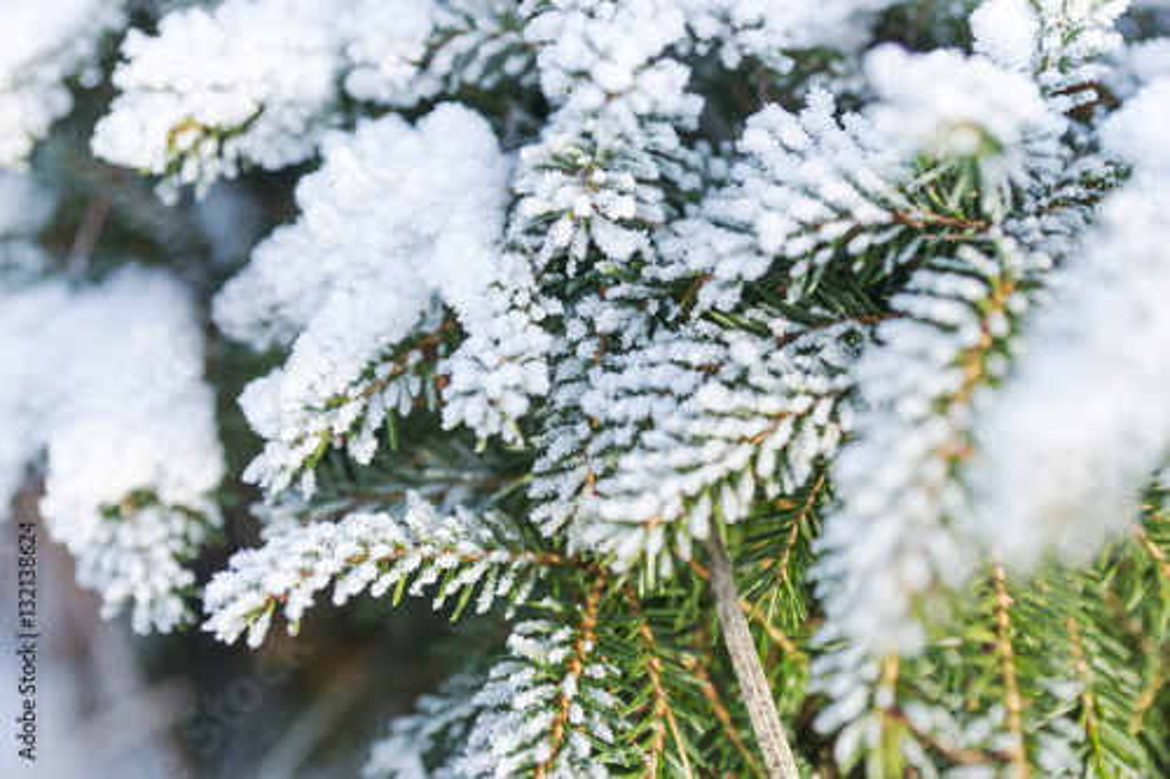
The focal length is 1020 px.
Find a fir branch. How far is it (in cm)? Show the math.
Location: (373, 564)
Opposite edges: (209, 588), (574, 560)
Size in pixels = √((574 - 209)² + (588 - 560)²) = 366 px
Physical size ≈ 9.5 cm
Distance from the camera = focal length · physical size / size in pixels = 1020 · 9.5 / 366 = 26.5 cm
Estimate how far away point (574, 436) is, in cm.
26.3
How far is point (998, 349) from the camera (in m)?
0.208
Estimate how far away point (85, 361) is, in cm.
36.4
